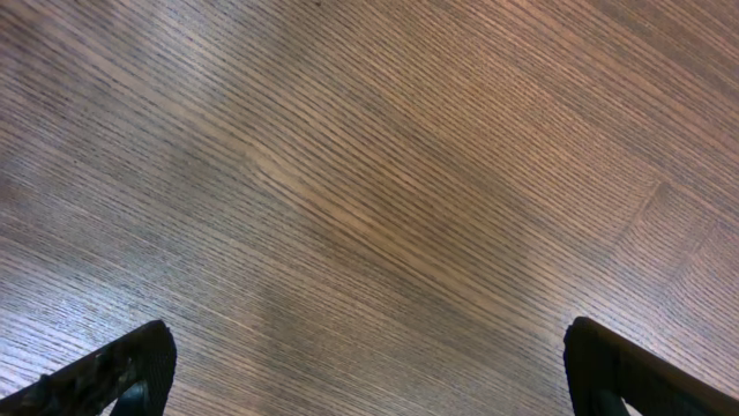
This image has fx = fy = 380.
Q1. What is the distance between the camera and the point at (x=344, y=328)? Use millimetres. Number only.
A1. 167

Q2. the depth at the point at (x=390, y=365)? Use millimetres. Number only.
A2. 171

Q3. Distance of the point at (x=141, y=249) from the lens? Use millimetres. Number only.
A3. 156

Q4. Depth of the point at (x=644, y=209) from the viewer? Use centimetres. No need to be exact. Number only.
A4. 18

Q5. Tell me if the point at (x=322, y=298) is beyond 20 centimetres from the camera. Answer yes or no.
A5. no

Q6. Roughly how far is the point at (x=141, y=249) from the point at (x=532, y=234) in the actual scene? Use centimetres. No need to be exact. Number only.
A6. 17

